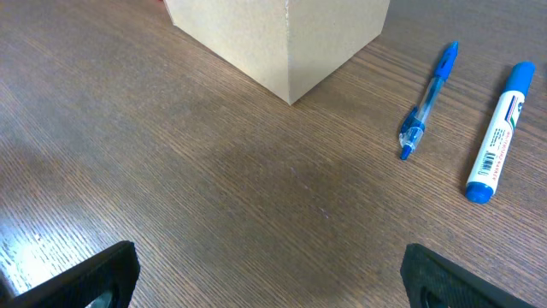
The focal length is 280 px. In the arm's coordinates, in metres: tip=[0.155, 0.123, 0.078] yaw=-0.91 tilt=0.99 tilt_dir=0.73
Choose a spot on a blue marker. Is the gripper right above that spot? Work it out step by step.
Blue marker: pixel (483, 180)
Where the gripper would land: (285, 286)
Gap right in the picture ≈ 0.131 m
Gap up in the picture ≈ 0.061 m
Picture right, in the arm's axes = (cos(yaw), sin(yaw)) = (cos(-0.91), sin(-0.91)) = (0.614, -0.790)
Picture up, in the arm's axes = (-sin(yaw), cos(yaw)) = (0.790, 0.614)
Move = gap right × picture right + gap up × picture up = 0.131 × (0.614, -0.790) + 0.061 × (0.790, 0.614) = (0.129, -0.066) m
New position = tip + move = (0.155, 0.123) + (0.129, -0.066) = (0.284, 0.057) m
Distance to move = √(0.129² + (-0.066)²) = 0.145 m
Lined up (within 0.02 m)? 0.145 ≥ 0.02, so no
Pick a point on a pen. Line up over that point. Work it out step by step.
Pen: pixel (413, 127)
Where the gripper would land: (285, 286)
Gap right in the picture ≈ 0.101 m
Gap up in the picture ≈ 0.110 m
Picture right, in the arm's axes = (cos(yaw), sin(yaw)) = (cos(-0.91), sin(-0.91)) = (0.614, -0.790)
Picture up, in the arm's axes = (-sin(yaw), cos(yaw)) = (0.790, 0.614)
Move = gap right × picture right + gap up × picture up = 0.101 × (0.614, -0.790) + 0.110 × (0.790, 0.614) = (0.149, -0.012) m
New position = tip + move = (0.155, 0.123) + (0.149, -0.012) = (0.304, 0.111) m
Distance to move = √(0.149² + (-0.012)²) = 0.149 m
Already lined up (within 0.02 m)? 0.149 ≥ 0.02, so no
